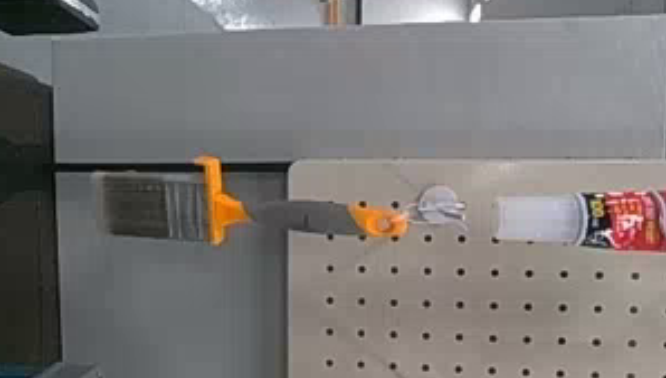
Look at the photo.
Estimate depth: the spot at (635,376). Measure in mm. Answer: roughly 395 mm
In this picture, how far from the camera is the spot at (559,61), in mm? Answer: roughly 433 mm
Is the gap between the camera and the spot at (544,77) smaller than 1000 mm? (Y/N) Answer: Y
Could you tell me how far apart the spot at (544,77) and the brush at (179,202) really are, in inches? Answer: roughly 12.9 in
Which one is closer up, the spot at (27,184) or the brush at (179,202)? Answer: the brush at (179,202)
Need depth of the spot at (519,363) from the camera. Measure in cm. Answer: roughly 40.8 cm
